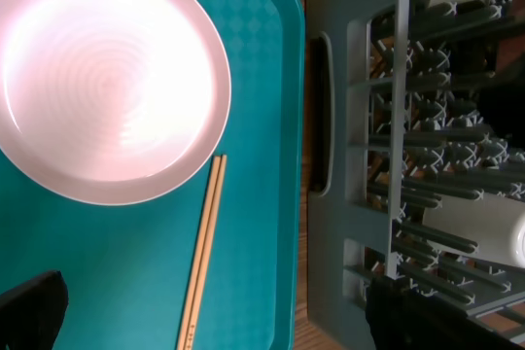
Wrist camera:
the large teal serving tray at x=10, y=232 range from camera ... 10 inches
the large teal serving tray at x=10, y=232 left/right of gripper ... left
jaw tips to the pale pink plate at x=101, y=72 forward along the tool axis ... 7 inches
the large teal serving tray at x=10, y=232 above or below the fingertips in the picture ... above
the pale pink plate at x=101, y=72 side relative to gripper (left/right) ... left
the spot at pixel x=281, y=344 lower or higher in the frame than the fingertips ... lower
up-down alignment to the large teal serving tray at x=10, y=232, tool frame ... down 3 inches
